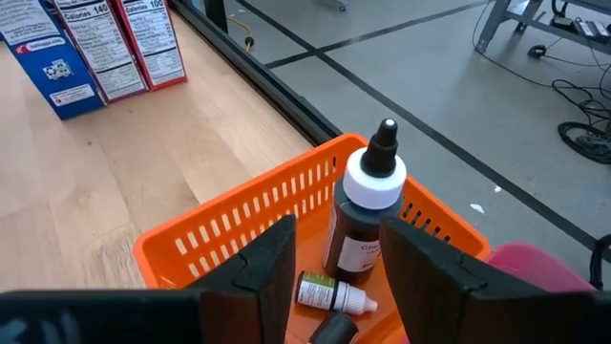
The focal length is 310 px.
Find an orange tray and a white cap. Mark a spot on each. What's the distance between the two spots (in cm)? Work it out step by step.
Orange tray: pixel (187, 247), depth ≈ 17.2 cm
White cap: pixel (374, 192), depth ≈ 13.2 cm
Gap in the image plane ≈ 10.1 cm
Depth gap = 17.2 − 13.2 = 4.0 cm
Total distance = √(gap in the image plane² + depth gap²) = √(10.1² + 4.0²) = 10.9 cm
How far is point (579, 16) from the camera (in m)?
2.073
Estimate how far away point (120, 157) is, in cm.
26.8
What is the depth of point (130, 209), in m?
0.233
